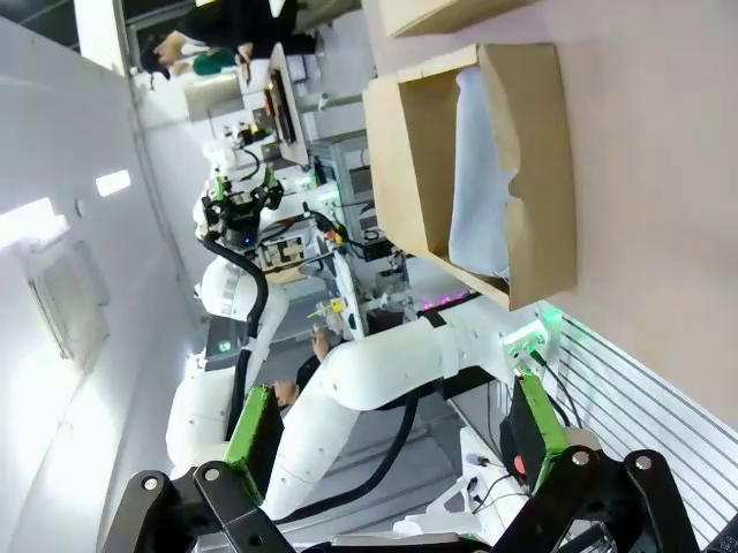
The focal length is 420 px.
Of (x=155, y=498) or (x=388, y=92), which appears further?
(x=388, y=92)

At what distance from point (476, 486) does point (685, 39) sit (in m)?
0.926

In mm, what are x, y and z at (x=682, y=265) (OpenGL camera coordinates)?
(250, 14, -277)

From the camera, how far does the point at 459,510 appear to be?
961 mm

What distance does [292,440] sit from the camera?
60.8 centimetres

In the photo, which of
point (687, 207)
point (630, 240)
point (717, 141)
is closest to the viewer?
point (717, 141)

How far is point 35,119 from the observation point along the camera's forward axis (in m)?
2.191

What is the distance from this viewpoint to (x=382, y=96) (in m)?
0.551

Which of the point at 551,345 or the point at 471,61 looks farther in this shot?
the point at 551,345

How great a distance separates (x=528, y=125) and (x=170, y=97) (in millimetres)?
5040

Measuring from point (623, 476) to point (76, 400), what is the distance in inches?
116.04

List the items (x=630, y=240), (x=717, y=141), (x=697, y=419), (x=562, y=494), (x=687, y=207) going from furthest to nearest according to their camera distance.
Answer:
(x=697, y=419) → (x=630, y=240) → (x=687, y=207) → (x=717, y=141) → (x=562, y=494)

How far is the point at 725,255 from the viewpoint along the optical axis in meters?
0.233

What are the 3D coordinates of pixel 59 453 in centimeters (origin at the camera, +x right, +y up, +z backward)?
(-178.1, -96.2, -174.9)

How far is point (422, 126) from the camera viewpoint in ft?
1.716

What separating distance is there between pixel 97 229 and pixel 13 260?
1.392 meters

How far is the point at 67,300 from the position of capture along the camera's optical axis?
2383 millimetres

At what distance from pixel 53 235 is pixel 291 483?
2.853 metres

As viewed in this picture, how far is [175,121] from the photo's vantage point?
4.317 metres

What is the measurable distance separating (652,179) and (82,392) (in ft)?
9.933

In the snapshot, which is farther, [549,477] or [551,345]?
[551,345]

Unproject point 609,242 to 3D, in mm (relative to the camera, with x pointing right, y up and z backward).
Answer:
(221, 38, -353)

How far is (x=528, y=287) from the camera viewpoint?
409 mm
